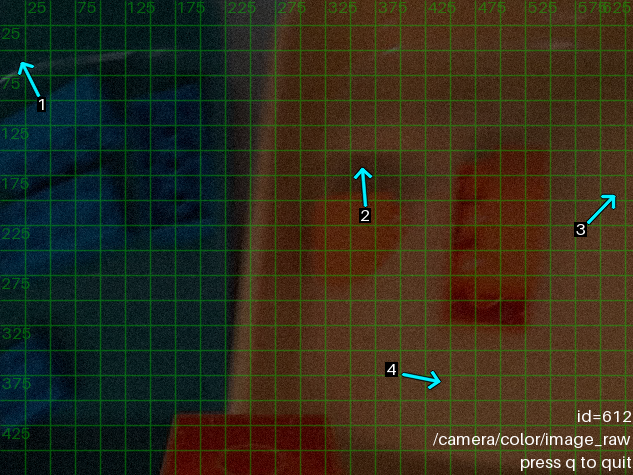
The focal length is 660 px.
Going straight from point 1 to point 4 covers 24.9 centimeters.
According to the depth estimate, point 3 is 28.2 centimeters from the camera.
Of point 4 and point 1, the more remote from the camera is point 1.
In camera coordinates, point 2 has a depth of 29.7 centimeters.
